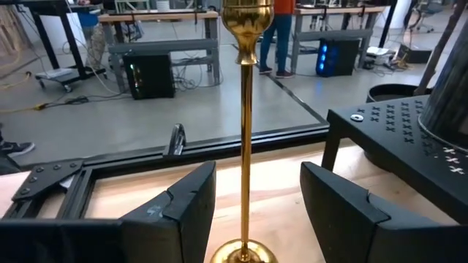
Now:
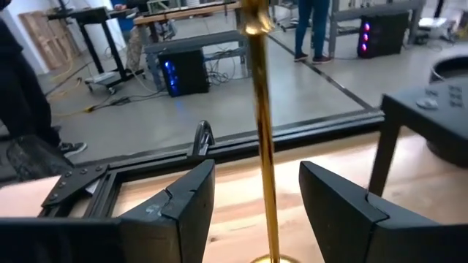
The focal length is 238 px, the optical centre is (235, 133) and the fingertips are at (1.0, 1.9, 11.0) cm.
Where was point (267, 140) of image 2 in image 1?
[247, 142]
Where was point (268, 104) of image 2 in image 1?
[251, 112]
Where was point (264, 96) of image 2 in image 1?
[248, 106]
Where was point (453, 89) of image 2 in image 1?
[374, 108]
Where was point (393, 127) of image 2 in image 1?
[335, 136]
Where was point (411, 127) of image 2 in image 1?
[349, 137]
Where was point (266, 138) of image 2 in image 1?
[247, 141]
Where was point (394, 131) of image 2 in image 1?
[336, 138]
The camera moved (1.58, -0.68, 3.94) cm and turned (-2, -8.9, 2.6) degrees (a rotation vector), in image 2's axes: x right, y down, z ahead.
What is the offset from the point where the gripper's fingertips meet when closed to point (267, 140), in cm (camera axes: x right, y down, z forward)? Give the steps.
Same point in image 1: (247, 142)
Lens distortion: small
With the camera's turn undone = (247, 142) rotated by (2, 8.9, -2.6) degrees = (285, 132)
Disparity in x = 285 - 267 = 18 px
Pixels from centre = 285 - 235 = 50 px
Depth = (focal length * move right - pixels from centre * move ahead) / disparity = (238 * 1.58 - 50 * 3.94) / 18 = (376.04 - 197) / 18 = 179.04 / 18 = 9.9 cm
Right of the camera = (x - centre x) * depth / focal length = (267 - 235) * 9.9 / 238 = 1.3 cm
Down from the camera = (y - centre y) * depth / focal length = (140 - 133) * 9.9 / 238 = 0.3 cm
Offset = (right, down, depth) - fingertips = (1.3, 0.3, 9.9) - (1.0, 1.9, 11.0) = (0.3, -1.6, -1.1) cm
Would closing now pinch that exact spot? no
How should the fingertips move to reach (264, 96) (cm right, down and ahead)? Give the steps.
Same point in image 1: (248, 106)
Lens distortion: small
With the camera's turn undone = (248, 106) rotated by (2, 8.9, -2.6) degrees = (284, 95)
Disparity in x = 284 - 264 = 20 px
Pixels from centre = 284 - 235 = 49 px
Depth = (focal length * move right - pixels from centre * move ahead) / disparity = (238 * 1.58 - 49 * 3.94) / 20 = (376.04 - 193.06) / 20 = 182.98 / 20 = 9.1 cm
Right of the camera = (x - centre x) * depth / focal length = (264 - 235) * 9.1 / 238 = 1.1 cm
Down from the camera = (y - centre y) * depth / focal length = (96 - 133) * 9.1 / 238 = -1.4 cm
Offset = (right, down, depth) - fingertips = (1.1, -1.4, 9.1) - (1.0, 1.9, 11.0) = (0.1, -3.3, -1.9) cm
Would closing now pinch that exact spot? no
